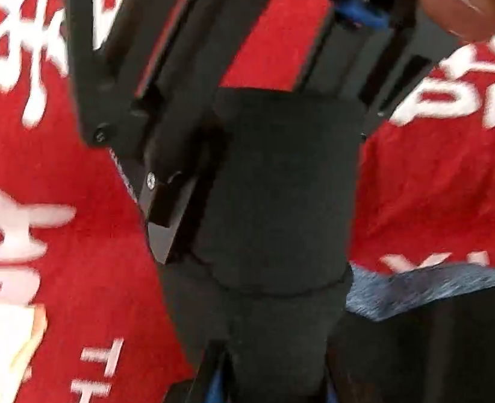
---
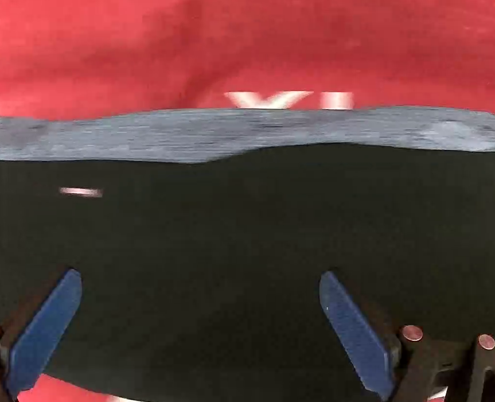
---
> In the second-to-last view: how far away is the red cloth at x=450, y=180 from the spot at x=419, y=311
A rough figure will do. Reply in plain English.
Best guess: 10 centimeters.
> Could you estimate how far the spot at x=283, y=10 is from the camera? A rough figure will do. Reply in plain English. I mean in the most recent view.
About 14 centimeters.
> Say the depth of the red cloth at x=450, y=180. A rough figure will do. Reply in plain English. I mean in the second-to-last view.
I'd estimate 25 centimeters.
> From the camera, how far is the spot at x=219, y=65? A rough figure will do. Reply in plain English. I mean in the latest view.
Its depth is about 18 centimeters.
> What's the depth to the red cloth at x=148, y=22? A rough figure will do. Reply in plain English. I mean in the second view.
About 14 centimeters from the camera.
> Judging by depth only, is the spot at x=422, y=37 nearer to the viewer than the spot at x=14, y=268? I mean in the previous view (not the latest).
yes
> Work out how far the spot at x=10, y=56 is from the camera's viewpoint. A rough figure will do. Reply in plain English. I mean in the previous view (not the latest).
25 centimeters or so.
